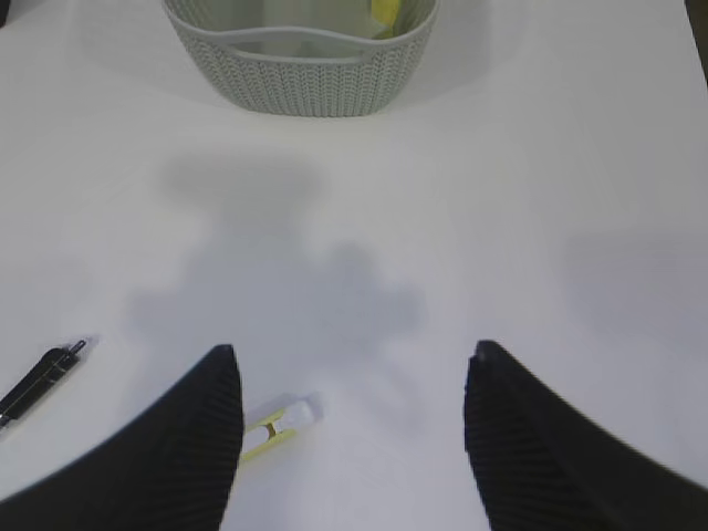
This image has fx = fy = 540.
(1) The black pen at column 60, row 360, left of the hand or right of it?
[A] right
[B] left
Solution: [B]
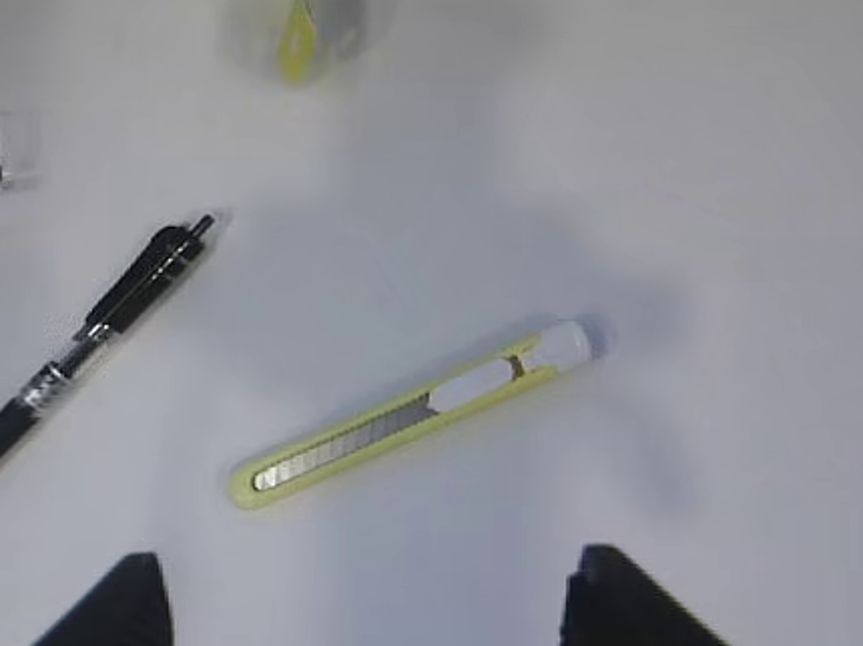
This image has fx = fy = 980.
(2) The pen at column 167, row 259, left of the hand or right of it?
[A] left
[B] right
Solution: [A]
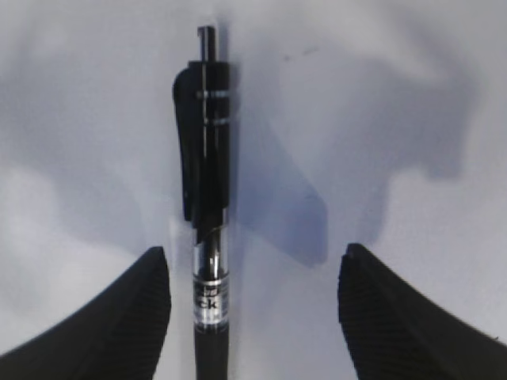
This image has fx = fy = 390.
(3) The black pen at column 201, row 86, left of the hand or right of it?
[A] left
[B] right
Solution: [A]
